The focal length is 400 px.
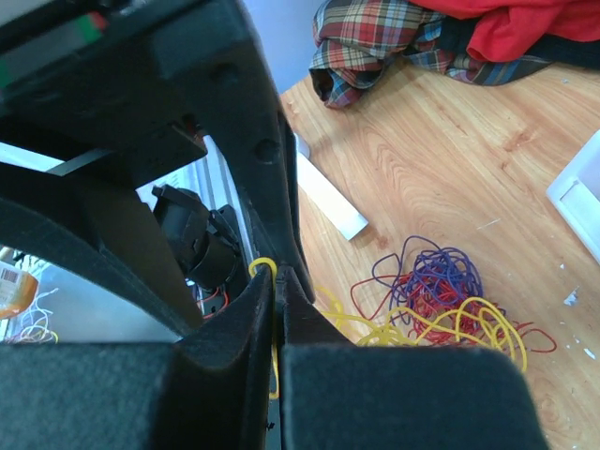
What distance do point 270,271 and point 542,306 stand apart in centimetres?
28.6

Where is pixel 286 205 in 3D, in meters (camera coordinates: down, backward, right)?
(-0.007, -0.139, -0.005)

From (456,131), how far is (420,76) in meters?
0.112

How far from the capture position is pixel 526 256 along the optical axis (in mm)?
353

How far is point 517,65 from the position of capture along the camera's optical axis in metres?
0.432

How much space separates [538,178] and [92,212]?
1.267 ft

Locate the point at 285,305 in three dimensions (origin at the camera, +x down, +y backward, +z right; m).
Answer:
(0.020, -0.102, -0.004)

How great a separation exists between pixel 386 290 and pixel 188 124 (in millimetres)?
305

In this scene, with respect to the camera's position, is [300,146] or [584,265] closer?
[584,265]

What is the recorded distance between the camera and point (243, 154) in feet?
0.392

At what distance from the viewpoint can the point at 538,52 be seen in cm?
42.6

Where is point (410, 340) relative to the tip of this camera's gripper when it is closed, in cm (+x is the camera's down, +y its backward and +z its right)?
(8.6, -21.6, 10.7)

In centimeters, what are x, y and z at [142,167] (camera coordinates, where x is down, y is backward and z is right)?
(-2.3, -15.9, -6.3)

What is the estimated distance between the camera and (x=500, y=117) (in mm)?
432

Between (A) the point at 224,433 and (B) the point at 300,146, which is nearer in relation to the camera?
(A) the point at 224,433

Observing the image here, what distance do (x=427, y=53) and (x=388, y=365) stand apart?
0.524 meters

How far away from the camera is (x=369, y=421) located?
0.030 meters

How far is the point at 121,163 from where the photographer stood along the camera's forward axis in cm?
14.7

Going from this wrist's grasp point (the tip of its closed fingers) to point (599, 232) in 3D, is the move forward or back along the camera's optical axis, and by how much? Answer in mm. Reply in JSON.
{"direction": "forward", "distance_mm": 149}

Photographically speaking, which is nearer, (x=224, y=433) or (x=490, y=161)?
(x=224, y=433)

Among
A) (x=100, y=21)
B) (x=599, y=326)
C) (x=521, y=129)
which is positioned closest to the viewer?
(x=100, y=21)

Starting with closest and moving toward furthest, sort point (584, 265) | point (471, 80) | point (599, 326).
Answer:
point (599, 326)
point (584, 265)
point (471, 80)

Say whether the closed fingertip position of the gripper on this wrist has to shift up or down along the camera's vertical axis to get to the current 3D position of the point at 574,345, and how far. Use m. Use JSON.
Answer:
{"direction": "down", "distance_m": 0.073}

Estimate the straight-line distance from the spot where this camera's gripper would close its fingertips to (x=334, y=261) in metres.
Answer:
0.308

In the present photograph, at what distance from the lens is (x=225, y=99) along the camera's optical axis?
101mm

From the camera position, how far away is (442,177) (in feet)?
1.419

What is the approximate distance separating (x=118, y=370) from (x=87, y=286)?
2.426 ft
